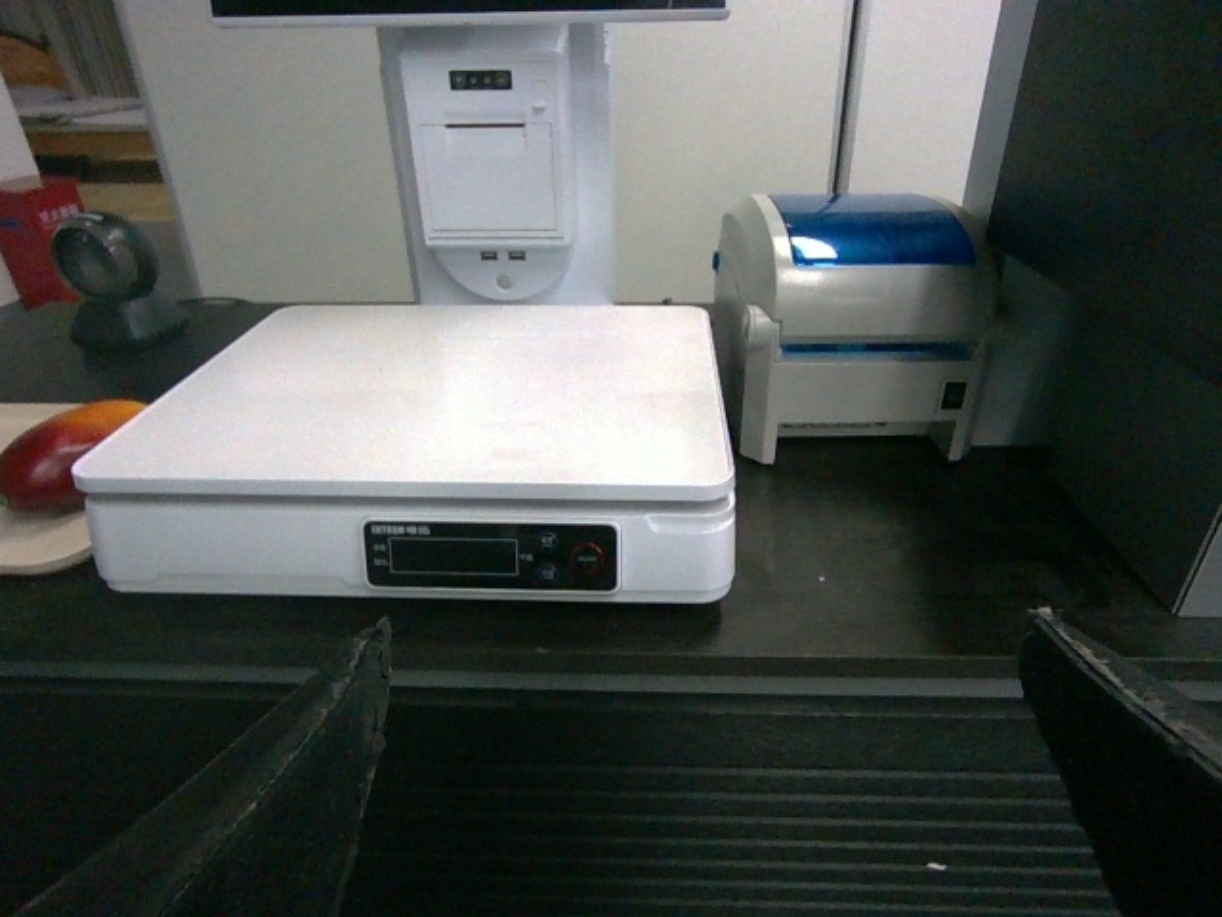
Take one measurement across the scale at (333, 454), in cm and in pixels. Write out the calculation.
Real span: about 35.2 cm
Endpoints: (86, 454), (730, 454)
Apparent span = 730 - 86 = 644 px
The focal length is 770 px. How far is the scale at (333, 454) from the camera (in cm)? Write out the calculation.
Distance from the camera = focal length * real span / apparent span = 770 * 35.2 / 644 = 42.1 cm
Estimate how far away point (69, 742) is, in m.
0.449
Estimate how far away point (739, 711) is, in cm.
42.7
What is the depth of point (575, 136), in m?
0.623
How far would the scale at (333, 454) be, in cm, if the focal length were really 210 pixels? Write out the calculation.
Distance from the camera = focal length * real span / apparent span = 210 * 35.2 / 644 = 11.5 cm
